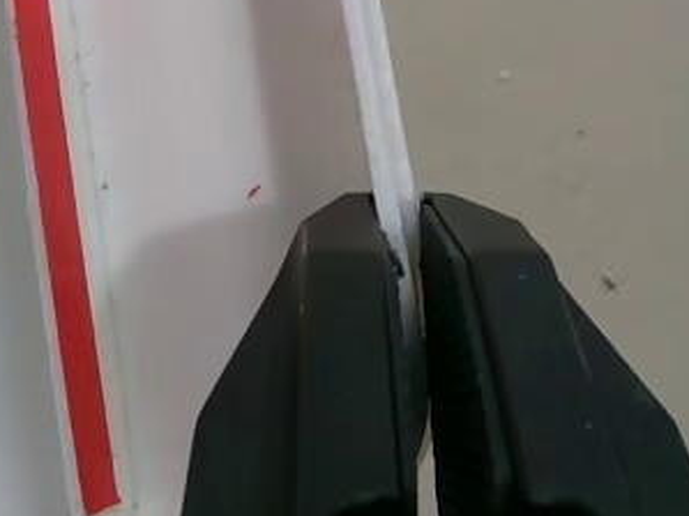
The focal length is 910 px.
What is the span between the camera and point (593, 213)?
12.3 cm

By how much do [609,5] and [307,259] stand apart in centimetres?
7.7

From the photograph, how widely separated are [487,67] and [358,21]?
0.88 inches

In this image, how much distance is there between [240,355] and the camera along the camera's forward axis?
0.070 m

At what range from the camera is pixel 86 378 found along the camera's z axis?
0.117 metres

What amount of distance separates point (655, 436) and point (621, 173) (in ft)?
0.216

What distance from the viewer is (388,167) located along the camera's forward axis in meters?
0.100

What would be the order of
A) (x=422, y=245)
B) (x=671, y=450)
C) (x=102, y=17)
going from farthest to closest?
(x=102, y=17) > (x=422, y=245) > (x=671, y=450)

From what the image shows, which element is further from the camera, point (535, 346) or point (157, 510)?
point (157, 510)

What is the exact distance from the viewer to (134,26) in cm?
12.4

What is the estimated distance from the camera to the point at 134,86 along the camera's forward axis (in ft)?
0.402

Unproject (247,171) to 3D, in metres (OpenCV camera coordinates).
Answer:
(-0.013, -0.012, 0.121)

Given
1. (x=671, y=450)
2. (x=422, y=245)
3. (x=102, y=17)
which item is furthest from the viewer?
(x=102, y=17)

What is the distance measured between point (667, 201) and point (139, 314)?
73 mm

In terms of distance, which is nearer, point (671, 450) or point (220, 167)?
point (671, 450)

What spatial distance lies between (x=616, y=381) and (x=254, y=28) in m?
0.076

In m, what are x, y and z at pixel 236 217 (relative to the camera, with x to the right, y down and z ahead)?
(-0.014, -0.005, 0.120)

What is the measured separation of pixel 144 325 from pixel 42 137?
29 millimetres

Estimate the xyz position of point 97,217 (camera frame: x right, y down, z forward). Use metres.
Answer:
(-0.032, -0.005, 0.120)

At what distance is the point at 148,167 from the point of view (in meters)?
0.121

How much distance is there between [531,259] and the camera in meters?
0.080

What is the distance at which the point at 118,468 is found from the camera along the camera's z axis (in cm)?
11.4
